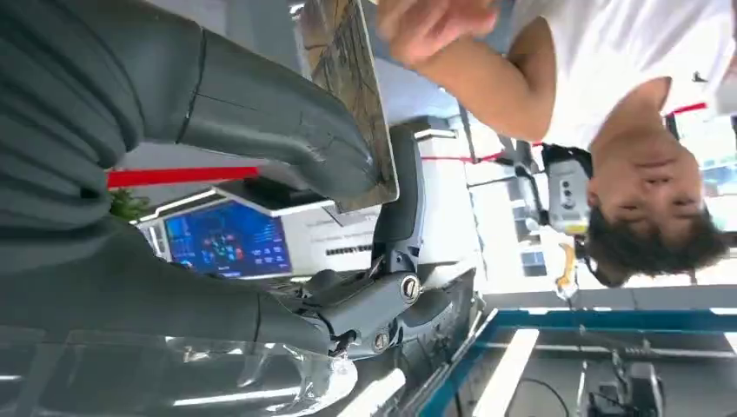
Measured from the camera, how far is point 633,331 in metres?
3.459

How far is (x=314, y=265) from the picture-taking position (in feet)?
24.069

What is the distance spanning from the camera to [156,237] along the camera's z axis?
364.43 inches

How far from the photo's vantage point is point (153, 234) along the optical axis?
926.7 cm

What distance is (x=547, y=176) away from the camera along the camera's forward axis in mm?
1831

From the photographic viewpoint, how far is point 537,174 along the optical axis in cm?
199.0
